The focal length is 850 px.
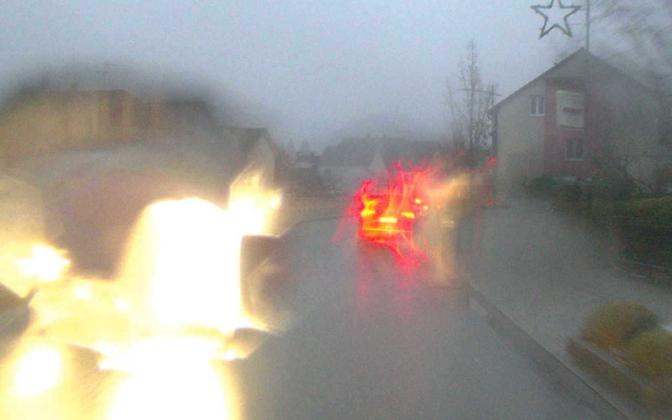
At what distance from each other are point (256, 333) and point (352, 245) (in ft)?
51.8

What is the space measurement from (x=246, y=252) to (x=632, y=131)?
143ft

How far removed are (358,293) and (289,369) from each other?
5.65m

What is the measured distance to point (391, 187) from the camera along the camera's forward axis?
987 inches

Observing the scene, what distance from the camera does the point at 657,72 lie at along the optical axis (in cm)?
710

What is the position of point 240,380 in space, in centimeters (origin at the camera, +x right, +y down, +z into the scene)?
(-78, 134, 699)

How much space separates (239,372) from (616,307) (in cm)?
370

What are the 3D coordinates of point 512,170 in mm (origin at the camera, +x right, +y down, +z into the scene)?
(11385, -2424, 54275)

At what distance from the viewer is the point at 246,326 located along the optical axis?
9.70 meters

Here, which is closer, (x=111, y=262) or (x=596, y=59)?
(x=596, y=59)

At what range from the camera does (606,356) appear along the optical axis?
24.9 ft

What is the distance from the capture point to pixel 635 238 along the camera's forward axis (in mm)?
18380

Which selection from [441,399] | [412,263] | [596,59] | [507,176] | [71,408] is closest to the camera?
[71,408]

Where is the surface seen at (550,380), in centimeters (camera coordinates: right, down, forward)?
(184, 140, 722)

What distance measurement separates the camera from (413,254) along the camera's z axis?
2482 cm

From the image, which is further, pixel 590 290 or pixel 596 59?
pixel 590 290

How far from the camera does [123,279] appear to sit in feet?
33.7

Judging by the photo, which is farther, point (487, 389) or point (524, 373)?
point (524, 373)

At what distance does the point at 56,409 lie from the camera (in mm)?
6042

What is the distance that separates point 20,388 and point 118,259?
378cm

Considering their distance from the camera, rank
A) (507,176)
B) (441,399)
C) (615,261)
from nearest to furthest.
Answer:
(441,399), (615,261), (507,176)

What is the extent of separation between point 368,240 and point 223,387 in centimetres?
1834

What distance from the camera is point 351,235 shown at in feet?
81.4
